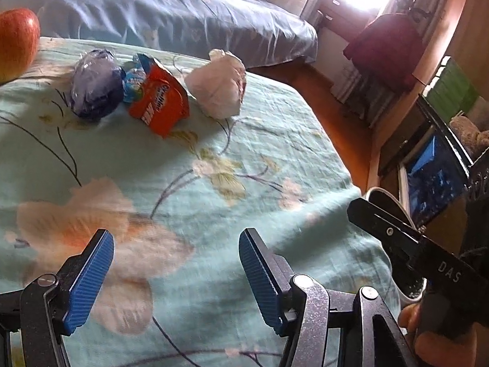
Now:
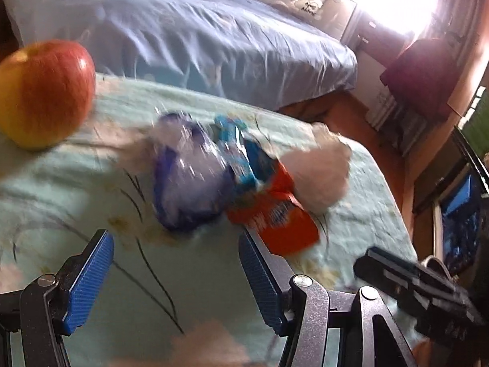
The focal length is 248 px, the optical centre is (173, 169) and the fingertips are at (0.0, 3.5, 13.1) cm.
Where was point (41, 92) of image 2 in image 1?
[1, 38]
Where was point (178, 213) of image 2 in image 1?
[85, 103]
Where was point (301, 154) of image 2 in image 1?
[197, 70]
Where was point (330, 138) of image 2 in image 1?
[221, 55]
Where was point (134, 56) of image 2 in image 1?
[78, 23]
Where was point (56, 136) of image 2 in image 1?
[10, 72]
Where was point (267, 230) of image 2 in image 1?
[154, 114]
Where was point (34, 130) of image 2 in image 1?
out of view
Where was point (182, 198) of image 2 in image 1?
[86, 92]
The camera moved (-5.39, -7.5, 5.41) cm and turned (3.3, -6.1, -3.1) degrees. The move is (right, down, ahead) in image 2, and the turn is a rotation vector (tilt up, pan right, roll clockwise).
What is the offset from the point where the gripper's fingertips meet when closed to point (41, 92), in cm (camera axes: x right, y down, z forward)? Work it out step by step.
Same point in image 1: (1, 38)
Lens distortion: too large to triangulate
Estimated depth ≈ 14.0 cm
Right of the camera ≈ -8.6 cm
Down from the camera ≈ -5.0 cm
Offset = (right, down, depth) − fingertips = (-8.6, -5.0, 14.0) − (0.0, 3.5, 13.1) = (-8.6, -8.5, 0.9) cm
Between the fingers? no
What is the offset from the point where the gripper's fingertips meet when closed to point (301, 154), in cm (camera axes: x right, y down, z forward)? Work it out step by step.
Same point in image 1: (197, 70)
Lens distortion: too large to triangulate
Estimated depth ≈ 19.2 cm
Right of the camera ≈ 11.0 cm
Down from the camera ≈ -1.3 cm
Offset = (right, down, depth) − fingertips = (11.0, -1.3, 19.2) − (0.0, 3.5, 13.1) = (11.0, -4.8, 6.1) cm
Between the fingers? no
